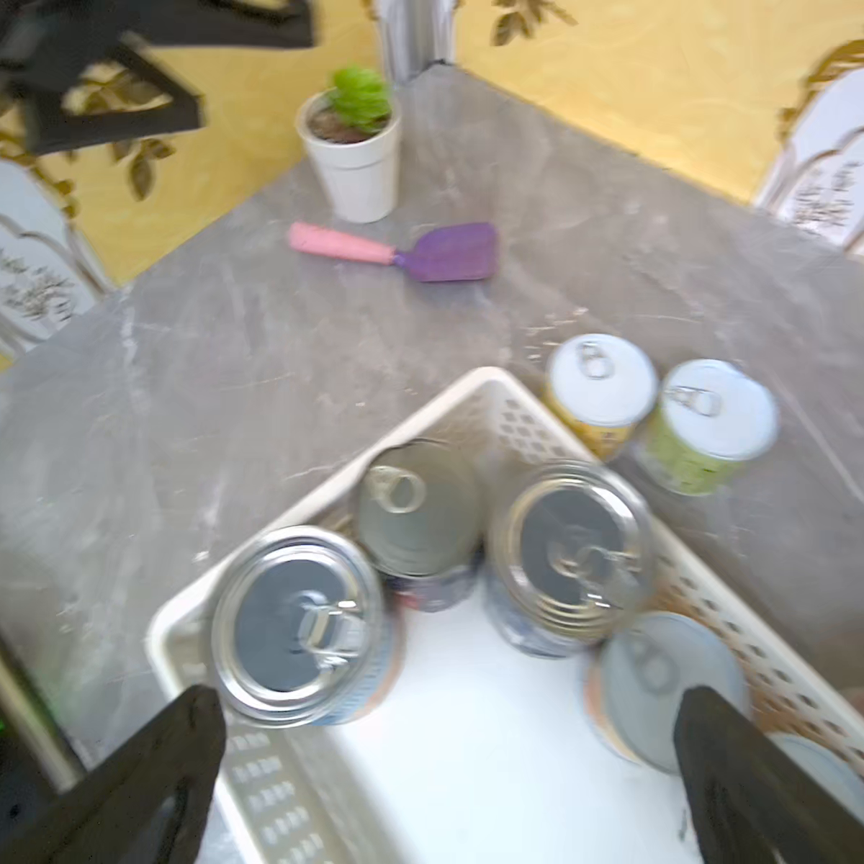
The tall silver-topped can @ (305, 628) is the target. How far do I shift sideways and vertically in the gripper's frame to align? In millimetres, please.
left by 67 millimetres, down by 93 millimetres

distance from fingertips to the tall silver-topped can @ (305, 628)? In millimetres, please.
157 millimetres

